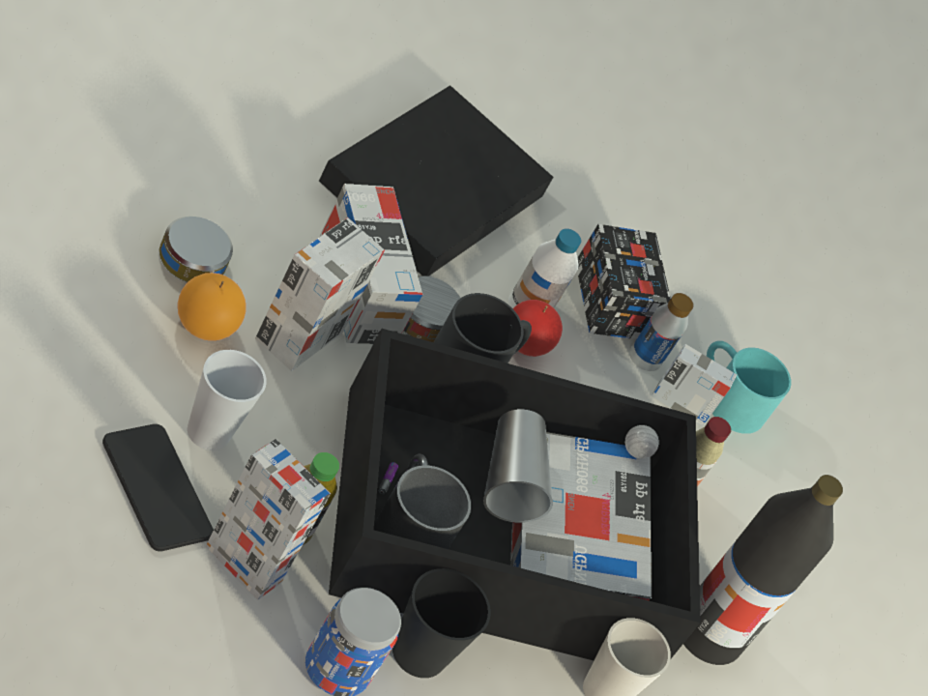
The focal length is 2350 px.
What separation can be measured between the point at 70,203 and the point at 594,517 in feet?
2.43

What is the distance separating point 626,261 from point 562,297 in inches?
3.89

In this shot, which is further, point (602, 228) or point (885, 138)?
point (885, 138)

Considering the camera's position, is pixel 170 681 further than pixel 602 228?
No

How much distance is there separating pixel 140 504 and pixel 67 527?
0.290 feet

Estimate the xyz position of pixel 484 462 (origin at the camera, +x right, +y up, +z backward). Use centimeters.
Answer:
(2.5, -13.8, -282.4)

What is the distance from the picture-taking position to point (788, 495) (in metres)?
2.61

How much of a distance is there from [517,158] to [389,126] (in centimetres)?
18.0

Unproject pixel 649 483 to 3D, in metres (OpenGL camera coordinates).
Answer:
(0.219, -0.161, -2.784)

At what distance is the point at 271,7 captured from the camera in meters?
3.19

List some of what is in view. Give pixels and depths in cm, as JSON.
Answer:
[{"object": "box", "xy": [393, 268], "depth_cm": 283.0}, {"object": "phone", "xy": [158, 487], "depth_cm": 262.4}]

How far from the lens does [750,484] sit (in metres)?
2.96

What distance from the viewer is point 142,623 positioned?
2.52m

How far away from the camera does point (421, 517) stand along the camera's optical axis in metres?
2.73

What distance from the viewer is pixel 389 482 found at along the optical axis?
2.74 m

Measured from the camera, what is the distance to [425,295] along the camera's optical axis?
9.560 ft

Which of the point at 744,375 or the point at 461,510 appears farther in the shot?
the point at 744,375

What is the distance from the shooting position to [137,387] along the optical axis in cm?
271.1
